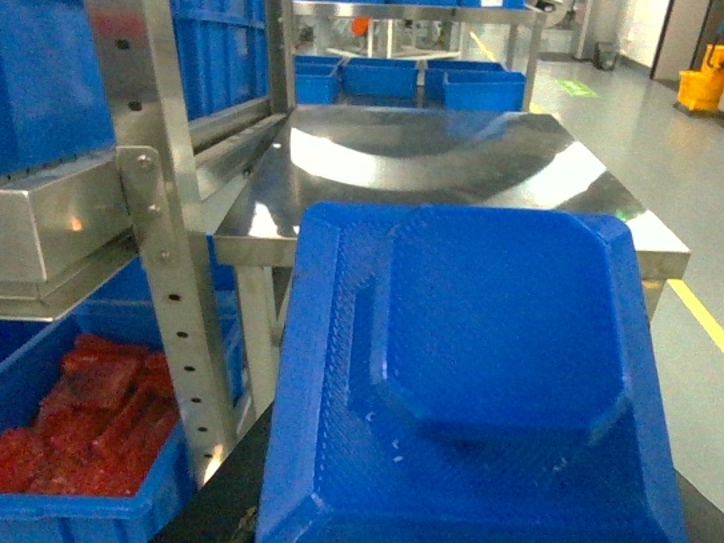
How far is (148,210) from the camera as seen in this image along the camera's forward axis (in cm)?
51.2

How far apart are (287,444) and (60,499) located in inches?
27.57

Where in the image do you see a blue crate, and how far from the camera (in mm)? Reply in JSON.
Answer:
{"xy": [35, 528], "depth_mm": 640}

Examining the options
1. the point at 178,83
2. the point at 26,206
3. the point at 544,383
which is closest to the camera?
the point at 544,383

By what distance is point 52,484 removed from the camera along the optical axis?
0.764 metres

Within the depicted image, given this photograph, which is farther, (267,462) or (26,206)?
(26,206)

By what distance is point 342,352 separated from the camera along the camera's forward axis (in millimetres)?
64

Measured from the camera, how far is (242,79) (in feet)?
3.361

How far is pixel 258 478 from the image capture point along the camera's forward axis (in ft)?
0.224

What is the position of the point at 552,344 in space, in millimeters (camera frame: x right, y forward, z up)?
(22, 60, -8)

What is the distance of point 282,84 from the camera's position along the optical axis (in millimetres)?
1077

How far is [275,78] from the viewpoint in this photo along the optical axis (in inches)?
42.18

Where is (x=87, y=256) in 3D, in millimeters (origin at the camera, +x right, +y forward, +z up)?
(-232, 470, 12)

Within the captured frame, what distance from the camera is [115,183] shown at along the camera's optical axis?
0.488m

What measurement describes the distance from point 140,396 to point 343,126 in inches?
23.55

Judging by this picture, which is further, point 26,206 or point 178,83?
point 178,83

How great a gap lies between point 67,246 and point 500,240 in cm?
43.3

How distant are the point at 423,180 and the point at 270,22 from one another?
48.4 cm
